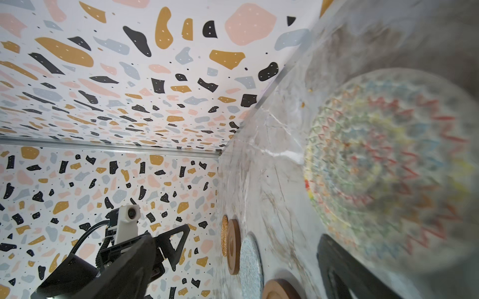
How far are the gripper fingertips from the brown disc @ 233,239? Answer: about 0.324 meters
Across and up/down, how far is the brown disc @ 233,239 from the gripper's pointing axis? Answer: left: 0.002 meters / down: 0.260 meters
